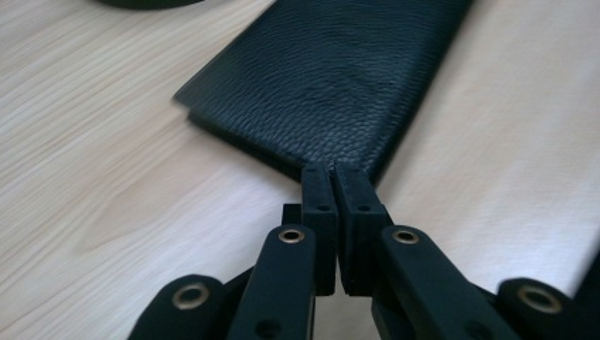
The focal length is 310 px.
closer to camera (the point at (391,323) vs the point at (566,122)): the point at (391,323)
further back: the wallet at (333,78) or the point at (330,298): the wallet at (333,78)
the point at (388,58) distance from lens: 14.8cm
